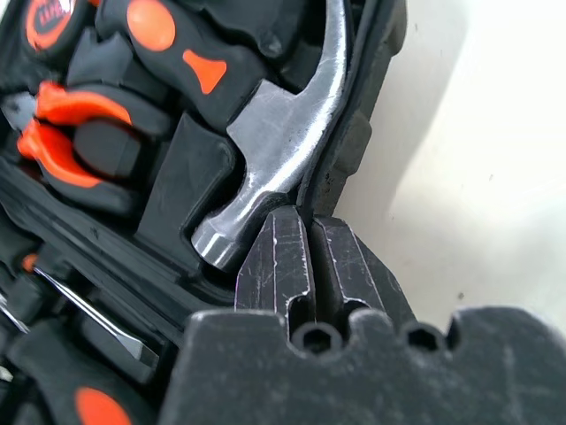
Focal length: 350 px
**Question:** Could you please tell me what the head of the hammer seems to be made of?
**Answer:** Shiny metal, likely steel

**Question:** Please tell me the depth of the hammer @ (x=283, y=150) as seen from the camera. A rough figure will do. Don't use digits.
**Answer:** Eleven centimetres.

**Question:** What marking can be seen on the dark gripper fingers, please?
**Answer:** Light scratches and worn edges

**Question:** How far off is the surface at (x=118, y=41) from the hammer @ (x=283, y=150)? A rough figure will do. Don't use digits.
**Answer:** Eleven centimetres.

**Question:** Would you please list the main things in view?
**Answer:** A black tool case holding a hammer, orange-and-black pliers, a round tape measure and other black-and-orange tools lies on a pale surface, with dark gripper fingers in front.

